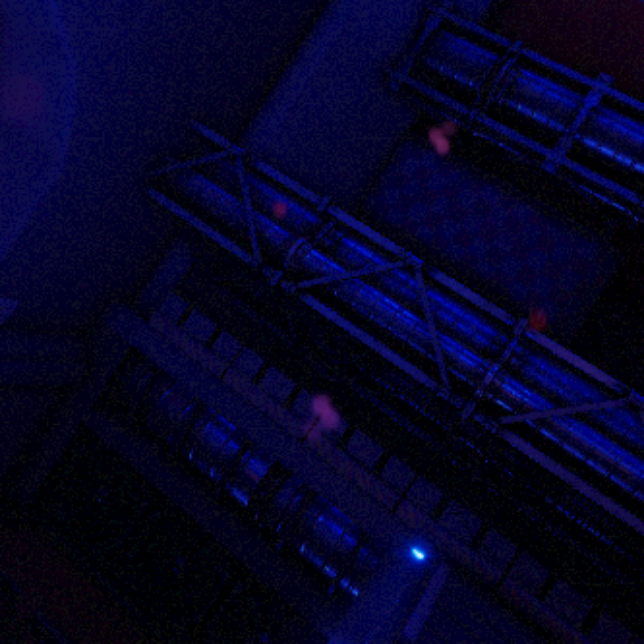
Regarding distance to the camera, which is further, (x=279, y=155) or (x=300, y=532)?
(x=279, y=155)

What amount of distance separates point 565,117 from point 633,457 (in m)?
8.99

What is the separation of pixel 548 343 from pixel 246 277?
7613 mm

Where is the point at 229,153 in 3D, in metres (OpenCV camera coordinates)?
(-2.08, -3.96, 14.31)

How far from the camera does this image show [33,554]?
52.6 feet

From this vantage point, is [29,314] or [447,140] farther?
[447,140]

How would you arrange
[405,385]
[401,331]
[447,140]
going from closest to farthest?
[401,331], [405,385], [447,140]

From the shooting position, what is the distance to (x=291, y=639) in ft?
49.8

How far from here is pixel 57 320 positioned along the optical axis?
1568 centimetres

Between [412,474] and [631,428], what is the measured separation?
15.4 feet

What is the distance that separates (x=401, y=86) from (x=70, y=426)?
41.2ft

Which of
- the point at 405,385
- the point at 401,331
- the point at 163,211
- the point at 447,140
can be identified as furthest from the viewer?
the point at 447,140

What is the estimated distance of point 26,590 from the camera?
14.9 meters

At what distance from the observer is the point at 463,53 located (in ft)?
53.8

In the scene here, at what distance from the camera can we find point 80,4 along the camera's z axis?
11.1 m

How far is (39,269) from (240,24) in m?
7.23

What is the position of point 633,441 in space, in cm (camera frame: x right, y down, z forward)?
(620, 233, 1194)

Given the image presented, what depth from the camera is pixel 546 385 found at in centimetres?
1258

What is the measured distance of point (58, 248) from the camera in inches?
563

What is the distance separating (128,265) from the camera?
16552 millimetres

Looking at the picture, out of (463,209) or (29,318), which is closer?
(29,318)

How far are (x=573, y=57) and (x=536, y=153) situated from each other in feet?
12.3

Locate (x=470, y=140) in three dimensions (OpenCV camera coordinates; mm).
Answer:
(4580, -5591, 17983)
